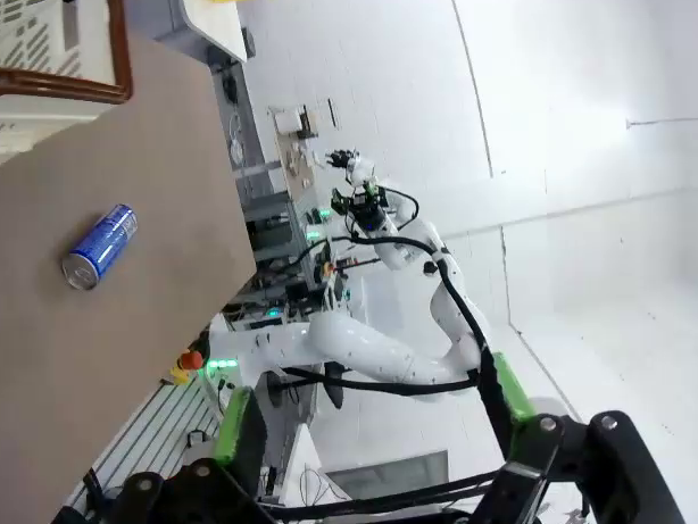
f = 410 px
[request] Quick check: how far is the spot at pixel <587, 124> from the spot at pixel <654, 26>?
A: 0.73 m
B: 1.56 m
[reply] B
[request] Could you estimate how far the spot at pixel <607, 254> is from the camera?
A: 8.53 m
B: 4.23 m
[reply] B
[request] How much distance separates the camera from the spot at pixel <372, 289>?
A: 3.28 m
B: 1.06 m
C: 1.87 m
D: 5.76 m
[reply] A
